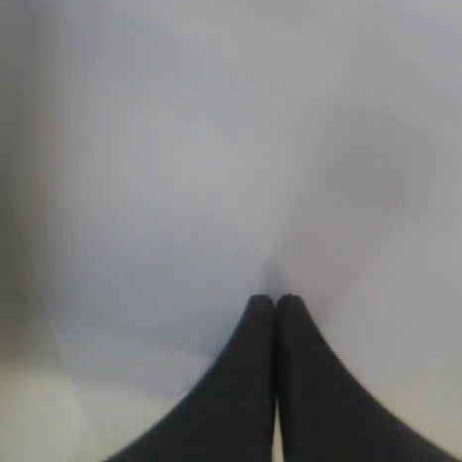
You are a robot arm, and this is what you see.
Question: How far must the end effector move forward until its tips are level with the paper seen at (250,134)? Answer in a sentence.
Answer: Only counting the approach direction, the paper seen at (250,134) is forward of the fingertip plane by 19 millimetres.

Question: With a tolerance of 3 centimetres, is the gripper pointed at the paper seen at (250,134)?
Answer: No

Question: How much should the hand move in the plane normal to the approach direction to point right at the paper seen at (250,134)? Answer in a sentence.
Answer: The alignment correction needed for the paper seen at (250,134) in the gripper frame is 6 millimetres left and 45 millimetres up.

